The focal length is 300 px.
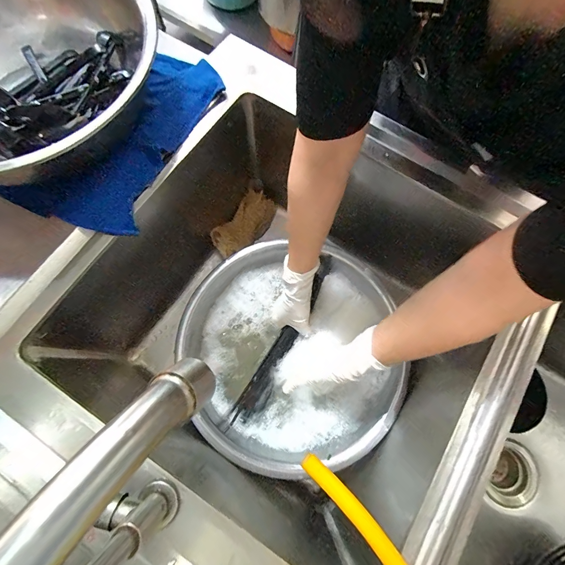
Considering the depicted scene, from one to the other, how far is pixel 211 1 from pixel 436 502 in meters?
1.927

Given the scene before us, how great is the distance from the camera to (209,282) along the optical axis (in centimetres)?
53.5

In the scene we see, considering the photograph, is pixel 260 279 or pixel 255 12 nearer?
pixel 260 279

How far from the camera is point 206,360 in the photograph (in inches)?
21.22

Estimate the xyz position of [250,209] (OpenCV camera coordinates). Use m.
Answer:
(-0.068, -0.157, 0.647)

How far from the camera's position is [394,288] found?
515 mm

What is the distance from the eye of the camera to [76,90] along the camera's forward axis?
1.375 feet

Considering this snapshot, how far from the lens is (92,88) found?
40.9cm

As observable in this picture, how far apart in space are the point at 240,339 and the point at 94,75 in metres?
0.445

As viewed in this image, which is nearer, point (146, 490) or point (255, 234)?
point (146, 490)

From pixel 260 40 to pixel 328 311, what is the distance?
5.190 feet

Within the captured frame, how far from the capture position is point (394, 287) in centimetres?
51.6

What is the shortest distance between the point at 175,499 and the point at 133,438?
26.6cm

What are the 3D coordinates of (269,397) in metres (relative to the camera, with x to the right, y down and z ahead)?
(-0.023, 0.203, 0.535)

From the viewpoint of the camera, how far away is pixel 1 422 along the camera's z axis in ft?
1.063

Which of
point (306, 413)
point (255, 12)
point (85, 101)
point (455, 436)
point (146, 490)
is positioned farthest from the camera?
point (255, 12)

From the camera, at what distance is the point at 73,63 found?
0.441 metres

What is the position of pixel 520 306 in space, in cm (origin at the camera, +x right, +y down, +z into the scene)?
(21.2, 2.2, 27.0)

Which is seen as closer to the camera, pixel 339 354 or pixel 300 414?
pixel 339 354

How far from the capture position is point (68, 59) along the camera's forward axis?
443mm

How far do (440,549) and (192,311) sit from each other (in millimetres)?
438

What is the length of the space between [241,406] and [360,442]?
0.202 metres

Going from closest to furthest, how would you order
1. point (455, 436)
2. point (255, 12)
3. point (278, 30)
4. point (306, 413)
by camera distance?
1. point (455, 436)
2. point (306, 413)
3. point (278, 30)
4. point (255, 12)
